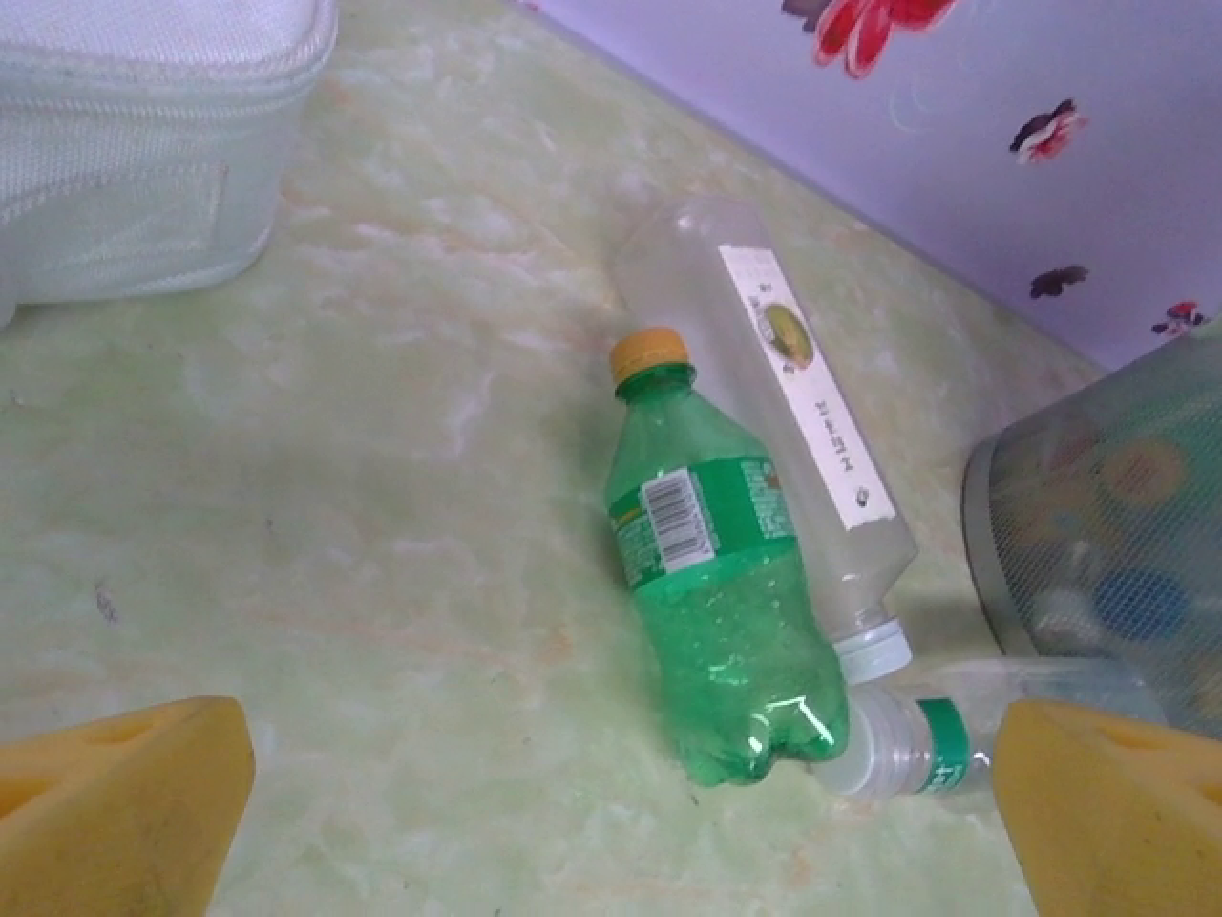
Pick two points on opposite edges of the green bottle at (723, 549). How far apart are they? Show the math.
Real size ≈ 5.7 cm
Edge pixels: (627, 580), (791, 528)
Apparent size = √((791 − 627)² + (580 − 528)²) = 172 px
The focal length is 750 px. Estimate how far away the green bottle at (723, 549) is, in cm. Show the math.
Distance from the camera = focal length × real size ÷ apparent size = 750 × 5.7 ÷ 172 = 24.9 cm
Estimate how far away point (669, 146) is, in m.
0.416
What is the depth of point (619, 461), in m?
0.264
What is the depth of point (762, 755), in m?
0.224
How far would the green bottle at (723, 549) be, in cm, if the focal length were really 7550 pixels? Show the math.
Distance from the camera = focal length × real size ÷ apparent size = 7550 × 5.7 ÷ 172 = 250.2 cm
